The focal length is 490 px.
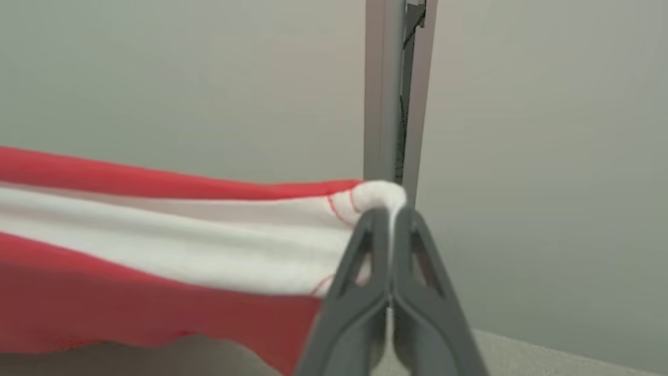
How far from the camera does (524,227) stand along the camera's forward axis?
48.7 centimetres

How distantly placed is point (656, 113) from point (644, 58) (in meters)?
0.05

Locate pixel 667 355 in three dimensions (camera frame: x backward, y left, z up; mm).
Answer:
(-497, -375, -189)

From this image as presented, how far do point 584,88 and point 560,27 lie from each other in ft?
0.19

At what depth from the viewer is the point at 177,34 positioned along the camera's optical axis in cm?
52.5

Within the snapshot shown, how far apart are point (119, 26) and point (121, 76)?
0.195ft

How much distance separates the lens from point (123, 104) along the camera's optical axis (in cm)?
60.1

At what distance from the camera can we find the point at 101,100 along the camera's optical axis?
0.61 metres

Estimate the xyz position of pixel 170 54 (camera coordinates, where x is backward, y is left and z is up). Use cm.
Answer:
(-54.1, 17.1, 14.3)

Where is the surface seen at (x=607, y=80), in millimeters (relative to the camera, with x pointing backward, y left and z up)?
(-391, -234, 93)

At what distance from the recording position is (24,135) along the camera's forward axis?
69.2 centimetres

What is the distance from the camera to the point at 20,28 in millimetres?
597

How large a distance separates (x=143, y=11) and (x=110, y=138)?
0.18 m

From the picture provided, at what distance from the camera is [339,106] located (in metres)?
0.51

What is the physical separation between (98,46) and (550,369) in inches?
21.82

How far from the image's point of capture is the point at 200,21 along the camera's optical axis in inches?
20.04

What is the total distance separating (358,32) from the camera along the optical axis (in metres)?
0.46
